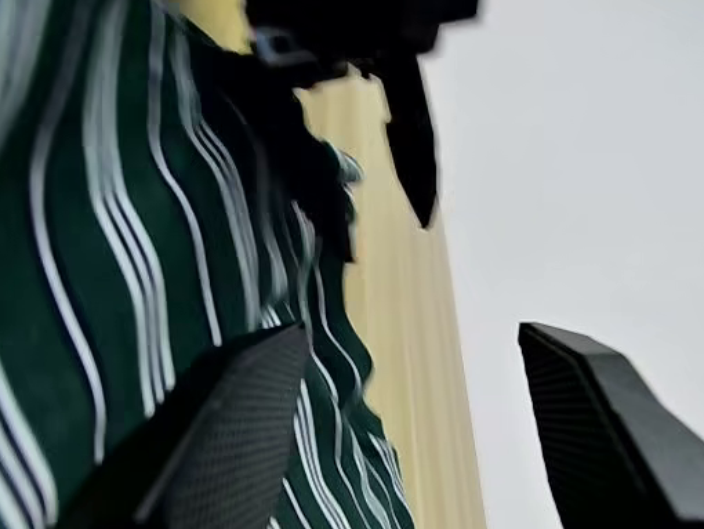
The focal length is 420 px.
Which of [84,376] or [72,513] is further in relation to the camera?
[84,376]

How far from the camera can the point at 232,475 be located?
0.067 meters

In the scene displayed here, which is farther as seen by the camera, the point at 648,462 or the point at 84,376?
the point at 84,376

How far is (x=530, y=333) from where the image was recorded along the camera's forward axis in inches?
3.51

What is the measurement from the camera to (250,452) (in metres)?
0.072

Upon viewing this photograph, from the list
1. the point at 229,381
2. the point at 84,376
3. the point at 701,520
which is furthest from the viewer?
the point at 84,376

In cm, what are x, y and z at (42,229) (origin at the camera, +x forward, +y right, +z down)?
(12.7, -9.0, -1.0)

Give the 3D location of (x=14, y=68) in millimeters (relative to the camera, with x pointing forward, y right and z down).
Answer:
(124, -92, -53)

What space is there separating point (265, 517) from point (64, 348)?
8.7 centimetres

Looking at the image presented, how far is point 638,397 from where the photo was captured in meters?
0.061

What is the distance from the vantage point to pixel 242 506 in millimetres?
69

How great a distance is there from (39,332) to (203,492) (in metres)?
0.093

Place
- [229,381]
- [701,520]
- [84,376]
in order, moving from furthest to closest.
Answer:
[84,376], [229,381], [701,520]

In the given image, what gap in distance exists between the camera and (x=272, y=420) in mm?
81

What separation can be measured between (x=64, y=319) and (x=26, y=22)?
0.276 feet

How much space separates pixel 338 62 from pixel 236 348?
15.4 cm

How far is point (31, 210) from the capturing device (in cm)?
12.6

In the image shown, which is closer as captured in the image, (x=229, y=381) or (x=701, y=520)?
(x=701, y=520)

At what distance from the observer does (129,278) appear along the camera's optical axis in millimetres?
143

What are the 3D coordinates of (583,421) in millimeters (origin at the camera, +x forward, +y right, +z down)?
(64, 37, 25)

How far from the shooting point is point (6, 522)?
4.11 inches

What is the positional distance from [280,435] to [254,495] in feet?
0.046
